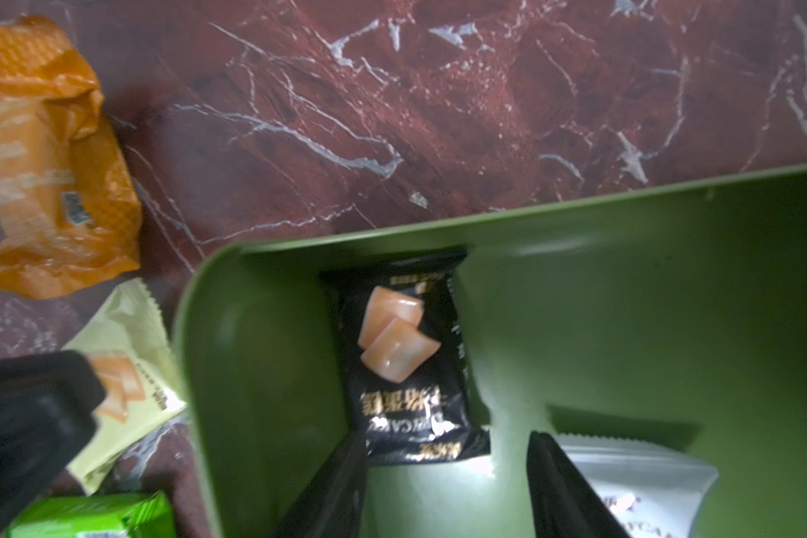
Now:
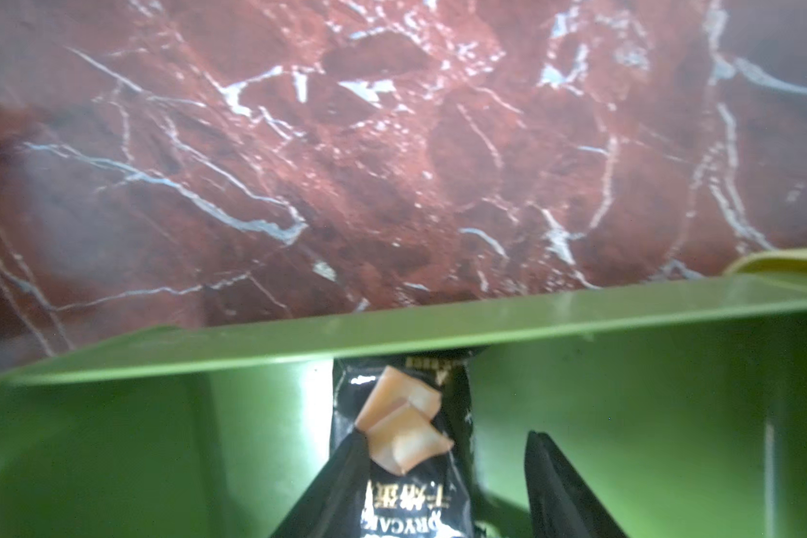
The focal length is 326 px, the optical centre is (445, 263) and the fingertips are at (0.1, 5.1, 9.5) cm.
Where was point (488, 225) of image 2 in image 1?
[565, 150]
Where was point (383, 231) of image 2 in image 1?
[469, 161]
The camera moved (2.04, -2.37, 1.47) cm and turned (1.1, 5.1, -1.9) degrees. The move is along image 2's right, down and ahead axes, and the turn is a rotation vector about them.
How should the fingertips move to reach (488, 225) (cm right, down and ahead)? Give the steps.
Same point in image 1: (565, 150)
Lens distortion: small, but non-square pixels can throw off triangulation
Depth by eye ≈ 11.2 cm
Right of the camera = (x - centre x) · depth / focal length = (488 - 445) · 11.2 / 326 = 1.5 cm
Down from the camera = (y - centre y) · depth / focal length = (225 - 263) · 11.2 / 326 = -1.3 cm
Offset = (right, down, depth) - fingertips = (1.5, -1.3, 11.2) - (0.1, 5.1, 9.5) = (1.4, -6.4, 1.7) cm
Would closing now pinch that exact spot? no
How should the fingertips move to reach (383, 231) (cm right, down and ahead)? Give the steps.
Same point in image 1: (469, 161)
Lens distortion: small, but non-square pixels can throw off triangulation
Depth by eye ≈ 11.1 cm
Right of the camera = (x - centre x) · depth / focal length = (383 - 445) · 11.1 / 326 = -2.1 cm
Down from the camera = (y - centre y) · depth / focal length = (231 - 263) · 11.1 / 326 = -1.1 cm
Offset = (right, down, depth) - fingertips = (-2.1, -1.1, 11.1) - (0.1, 5.1, 9.5) = (-2.2, -6.2, 1.6) cm
Would closing now pinch that exact spot? no
